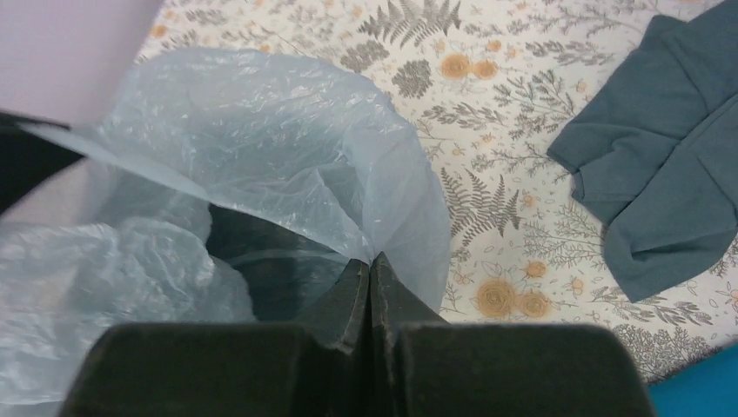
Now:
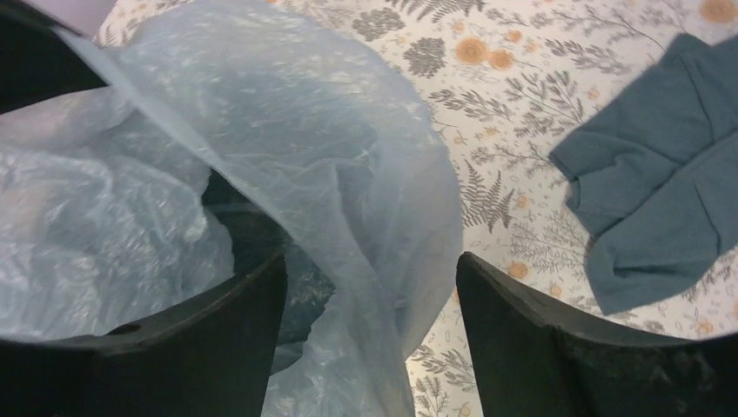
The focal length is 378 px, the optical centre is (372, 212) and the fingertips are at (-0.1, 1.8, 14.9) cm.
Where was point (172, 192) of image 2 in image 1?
[176, 240]
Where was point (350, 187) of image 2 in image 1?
[340, 187]
